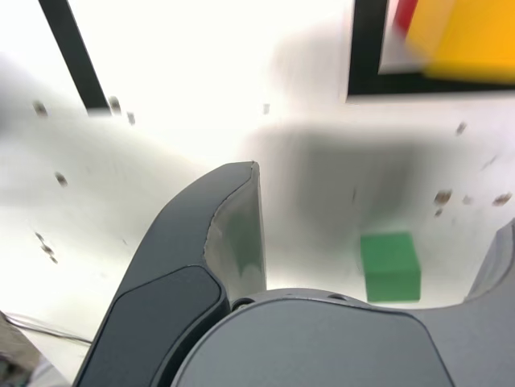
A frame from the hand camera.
How far into the scene is the green cube located at column 389, row 266, counting from the camera? Approximately 9.5 inches
gripper aperture needed for the green cube located at column 389, row 266? Approximately 1.6 inches
depth of the red cube located at column 405, row 12 Approximately 6.6 inches
